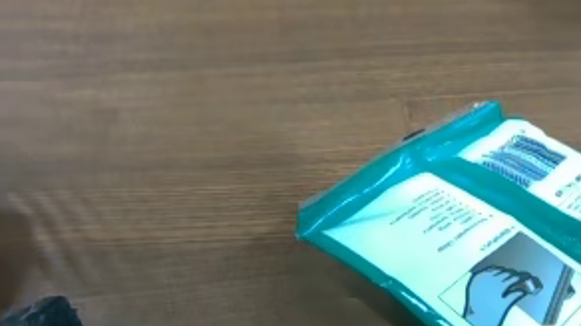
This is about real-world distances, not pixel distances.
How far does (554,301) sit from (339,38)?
0.840 feet

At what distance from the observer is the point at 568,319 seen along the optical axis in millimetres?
218

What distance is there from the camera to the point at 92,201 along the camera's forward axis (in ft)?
1.10

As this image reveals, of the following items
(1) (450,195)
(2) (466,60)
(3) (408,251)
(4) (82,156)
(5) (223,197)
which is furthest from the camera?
(2) (466,60)

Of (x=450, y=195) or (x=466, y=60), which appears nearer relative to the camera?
(x=450, y=195)

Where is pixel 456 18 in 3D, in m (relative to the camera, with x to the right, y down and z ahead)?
(0.119, -0.104, 0.447)

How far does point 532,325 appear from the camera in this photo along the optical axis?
21.7cm

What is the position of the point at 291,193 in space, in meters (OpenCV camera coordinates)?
(0.002, 0.015, 0.331)

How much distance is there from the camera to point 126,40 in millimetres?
437

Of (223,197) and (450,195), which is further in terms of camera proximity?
(223,197)

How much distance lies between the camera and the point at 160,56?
1.387 ft

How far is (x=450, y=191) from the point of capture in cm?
27.8

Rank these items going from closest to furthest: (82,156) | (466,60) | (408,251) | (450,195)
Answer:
(408,251), (450,195), (82,156), (466,60)

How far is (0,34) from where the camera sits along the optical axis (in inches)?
17.56

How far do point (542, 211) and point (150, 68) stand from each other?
25.5cm

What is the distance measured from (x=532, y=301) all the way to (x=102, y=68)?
29.5 cm

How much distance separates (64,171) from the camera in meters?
0.35

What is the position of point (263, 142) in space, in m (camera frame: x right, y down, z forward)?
(-0.013, -0.012, 0.361)

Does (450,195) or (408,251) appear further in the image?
(450,195)

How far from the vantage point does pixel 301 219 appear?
0.904 ft

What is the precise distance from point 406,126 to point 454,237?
0.12 m

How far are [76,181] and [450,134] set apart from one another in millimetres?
185

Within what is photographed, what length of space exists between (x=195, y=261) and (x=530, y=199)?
0.15 m
